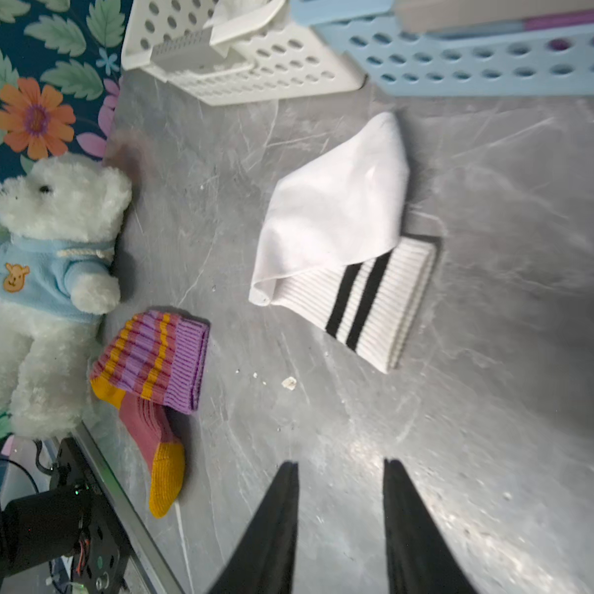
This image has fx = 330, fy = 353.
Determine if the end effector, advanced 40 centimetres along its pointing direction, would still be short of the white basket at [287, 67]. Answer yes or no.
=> no
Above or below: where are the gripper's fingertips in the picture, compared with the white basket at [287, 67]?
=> below
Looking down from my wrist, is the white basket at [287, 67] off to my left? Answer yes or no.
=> yes
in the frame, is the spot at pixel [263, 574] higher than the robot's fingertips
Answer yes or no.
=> no
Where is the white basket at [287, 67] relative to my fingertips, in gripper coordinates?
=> left: 3.1 centimetres, then up: 11.2 centimetres, then forward: 19.4 centimetres
